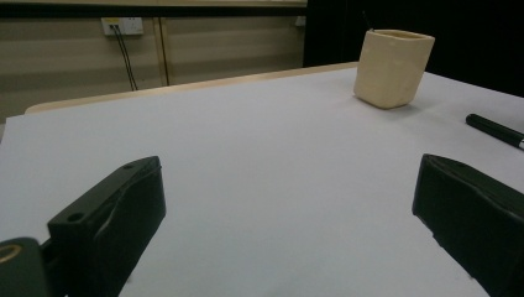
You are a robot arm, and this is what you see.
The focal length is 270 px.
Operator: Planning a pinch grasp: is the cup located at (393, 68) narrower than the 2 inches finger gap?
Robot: No.
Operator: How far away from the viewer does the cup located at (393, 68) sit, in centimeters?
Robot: ~39.5 centimeters.
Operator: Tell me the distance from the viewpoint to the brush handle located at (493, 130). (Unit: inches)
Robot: ~14.5 inches.
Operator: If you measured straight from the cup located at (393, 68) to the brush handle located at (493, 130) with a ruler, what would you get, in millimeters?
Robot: ~159 millimeters.
